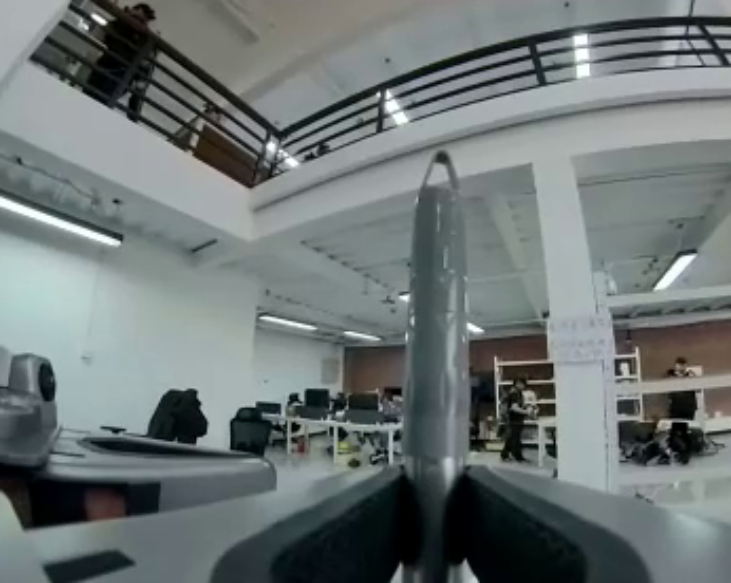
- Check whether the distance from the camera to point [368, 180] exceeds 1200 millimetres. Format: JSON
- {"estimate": true}
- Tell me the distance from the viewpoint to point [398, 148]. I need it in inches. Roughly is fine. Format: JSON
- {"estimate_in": 75}
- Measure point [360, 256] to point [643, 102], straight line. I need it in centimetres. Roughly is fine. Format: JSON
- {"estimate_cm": 291}
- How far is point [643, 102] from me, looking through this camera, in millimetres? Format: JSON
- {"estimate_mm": 1162}
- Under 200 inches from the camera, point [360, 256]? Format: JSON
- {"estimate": true}
